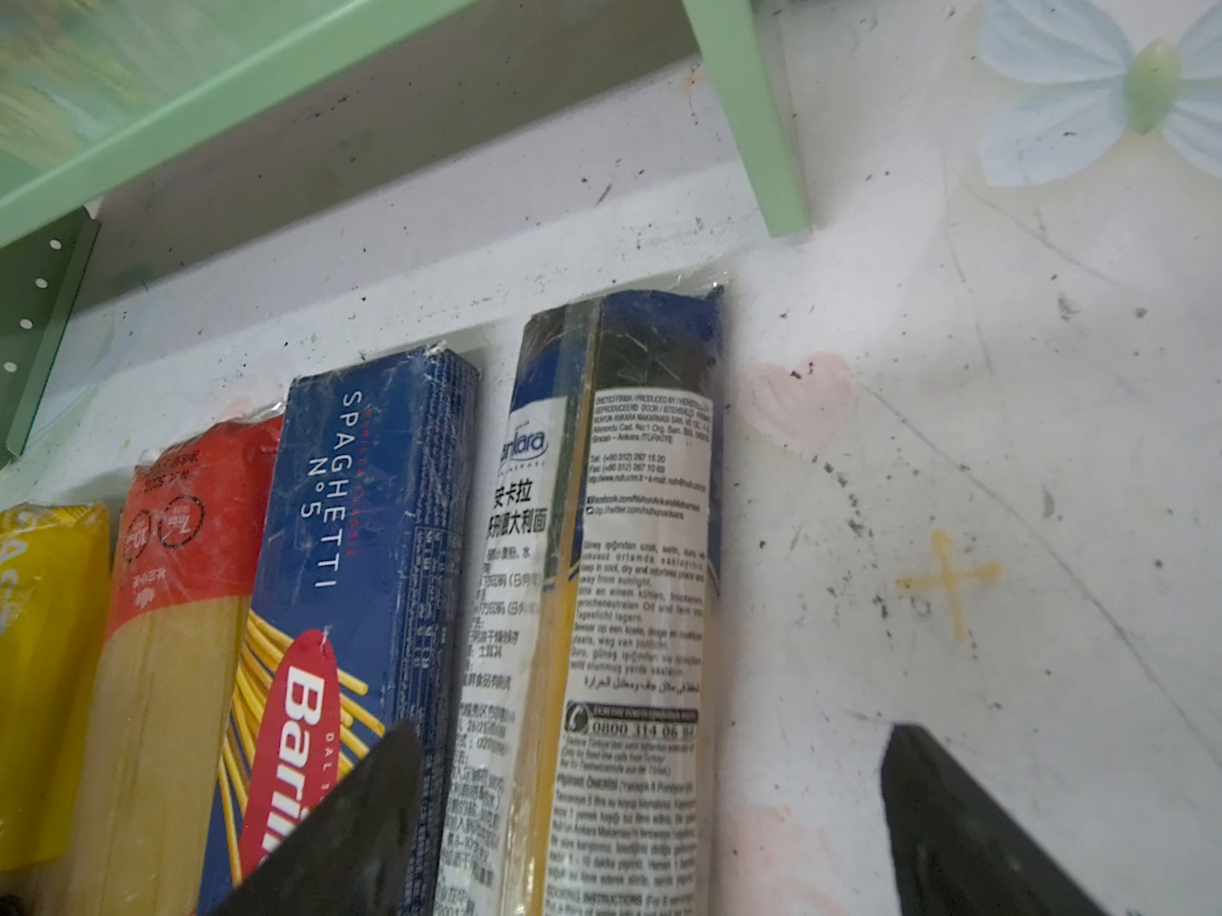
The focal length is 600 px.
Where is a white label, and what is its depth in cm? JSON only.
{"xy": [624, 860], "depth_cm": 14.1}
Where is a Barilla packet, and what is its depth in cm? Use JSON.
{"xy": [355, 602], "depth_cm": 19.8}
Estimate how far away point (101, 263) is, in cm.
41.0
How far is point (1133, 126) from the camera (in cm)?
17.8
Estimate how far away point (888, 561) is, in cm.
16.8
